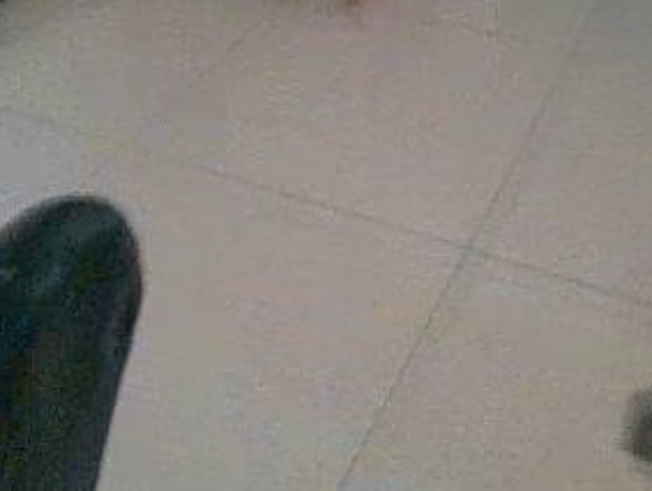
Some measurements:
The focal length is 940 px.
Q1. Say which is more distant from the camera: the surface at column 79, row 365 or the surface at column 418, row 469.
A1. the surface at column 418, row 469

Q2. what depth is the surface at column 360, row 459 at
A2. roughly 38.4in

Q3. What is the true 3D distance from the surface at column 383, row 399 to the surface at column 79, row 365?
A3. roughly 37.7in

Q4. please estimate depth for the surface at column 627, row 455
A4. roughly 38.1in

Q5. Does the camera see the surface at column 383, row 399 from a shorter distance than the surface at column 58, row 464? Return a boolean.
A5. false

